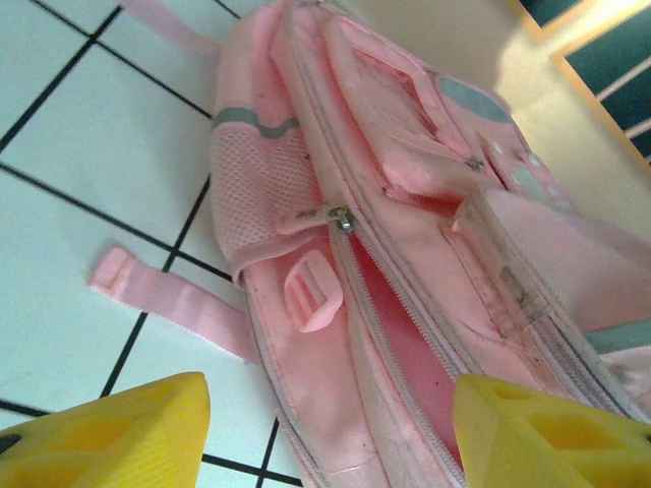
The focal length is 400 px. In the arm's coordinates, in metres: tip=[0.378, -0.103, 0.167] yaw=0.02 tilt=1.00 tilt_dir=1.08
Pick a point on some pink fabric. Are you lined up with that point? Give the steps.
Pink fabric: pixel (166, 295)
Going straight down, the gripper lands at: (148, 394)
Gap right in the image ≈ 0.002 m
Gap up in the image ≈ 0.054 m
Image right, in the arm's axes = (cos(yaw), sin(yaw)) = (cos(0.02), sin(0.02)) = (1.000, 0.020)
Image up, in the arm's axes = (-sin(yaw), cos(yaw)) = (-0.020, 1.000)
Move = gap right × image right + gap up × image up = 0.002 × (1.000, 0.020) + 0.054 × (-0.020, 1.000) = (0.001, 0.054) m
Target = tip + move = (0.378, -0.103) + (0.001, 0.054) = (0.379, -0.049) m
Length of the move = √(0.001² + 0.054²) = 0.054 m
Lined up (within 0.02 m)? 0.054 ≥ 0.02, so no
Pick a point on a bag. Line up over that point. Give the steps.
Bag: pixel (408, 253)
Going straight down, the gripper lands at: (148, 394)
Gap right in the image ≈ 0.073 m
Gap up in the image ≈ 0.061 m
Image right, in the arm's axes = (cos(yaw), sin(yaw)) = (cos(0.02), sin(0.02)) = (1.000, 0.020)
Image up, in the arm's axes = (-sin(yaw), cos(yaw)) = (-0.020, 1.000)
Move = gap right × image right + gap up × image up = 0.073 × (1.000, 0.020) + 0.061 × (-0.020, 1.000) = (0.072, 0.062) m
Target = tip + move = (0.378, -0.103) + (0.072, 0.062) = (0.450, -0.041) m
Length of the move = √(0.072² + 0.062²) = 0.095 m
Lined up before moving (within 0.02 m)? 0.095 ≥ 0.02, so no
